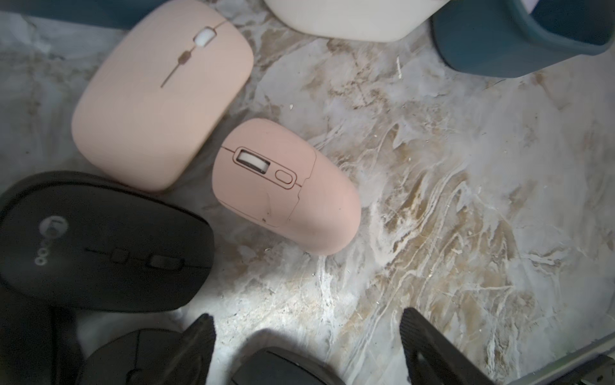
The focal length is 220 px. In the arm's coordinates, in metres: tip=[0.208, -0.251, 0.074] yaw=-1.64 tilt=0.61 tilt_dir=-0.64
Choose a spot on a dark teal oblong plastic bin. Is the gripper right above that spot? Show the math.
Dark teal oblong plastic bin: at (492, 40)
Where the gripper would land: (272, 279)
Gap right in the picture: about 0.153 m
Gap up in the picture: about 0.163 m
Picture right, in the arm's axes = (cos(yaw), sin(yaw)) = (cos(-1.64), sin(-1.64)) = (-0.069, -0.998)
Picture up, in the arm's axes = (-sin(yaw), cos(yaw)) = (0.998, -0.069)
Move = gap right * picture right + gap up * picture up = 0.153 * (-0.069, -0.998) + 0.163 * (0.998, -0.069) = (0.152, -0.164) m
Target = tip + move = (0.208, -0.251) + (0.152, -0.164) = (0.360, -0.415) m
Length of the move = sqrt(0.152^2 + (-0.164)^2) = 0.224 m
Lined up (within 0.02 m)? 0.224 >= 0.02, so no
